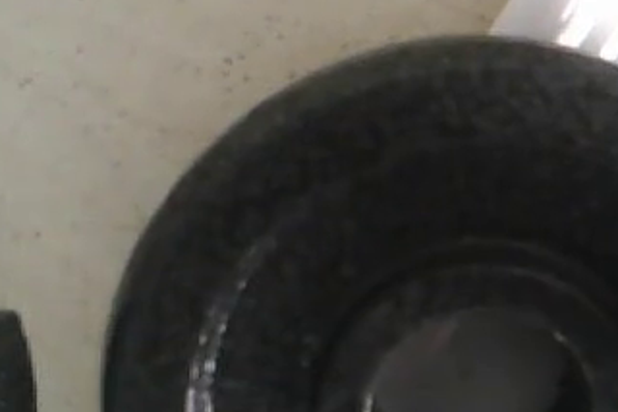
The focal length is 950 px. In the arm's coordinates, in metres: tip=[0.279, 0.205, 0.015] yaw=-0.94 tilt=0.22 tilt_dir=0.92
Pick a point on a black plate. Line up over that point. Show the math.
Black plate: at (466, 362)
Where the gripper would land: (440, 355)
Gap right in the picture ≈ 0.003 m
Gap up in the picture ≈ -0.002 m
Picture right, in the arm's axes = (cos(yaw), sin(yaw)) = (cos(-0.94), sin(-0.94)) = (0.590, -0.808)
Picture up, in the arm's axes = (-sin(yaw), cos(yaw)) = (0.808, 0.590)
Move = gap right * picture right + gap up * picture up = 0.003 * (0.590, -0.808) + (-0.002) * (0.808, 0.590) = (0.000, -0.004) m
Goal = tip + move = (0.279, 0.205) + (0.000, -0.004) = (0.279, 0.201) m
Length of the move = sqrt(0.000^2 + (-0.004)^2) = 0.004 m
Lined up before moving (within 0.02 m)? 0.004 < 0.02, so yes
